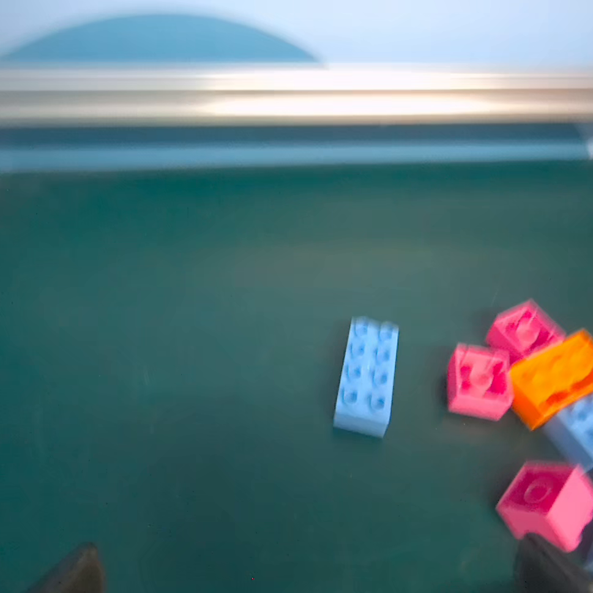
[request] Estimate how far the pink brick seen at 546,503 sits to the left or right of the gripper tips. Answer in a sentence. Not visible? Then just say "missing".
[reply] The left-right offset of the pink brick seen at 546,503 with respect to the end effector is 12.1 centimetres to the right.
